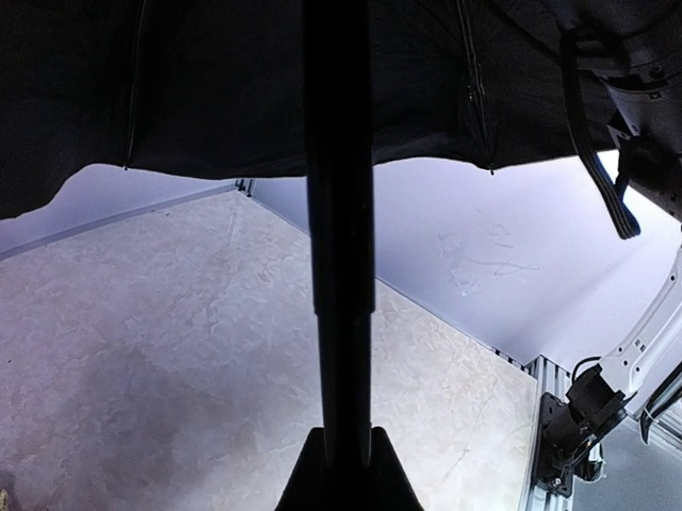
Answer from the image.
(1) Is the surface at (443, 259) or the surface at (208, 419) the nearer one?
Solution: the surface at (208, 419)
(2) Looking at this photo, is the surface at (46, 457) farther from the camera than the surface at (628, 134)?
Solution: yes
(3) Give an estimate of the distance between the surface at (200, 386) and the surface at (208, 419).
Solution: 4.1 cm
(4) Give me the range from the camera to the surface at (143, 275).
Solution: 46.4 cm
(5) Any idea how far the surface at (98, 245) is from the surface at (443, 259)?
Solution: 59.1 cm
(6) Of the surface at (200, 386) and the surface at (98, 245), which one is farther from the camera?
Solution: the surface at (98, 245)
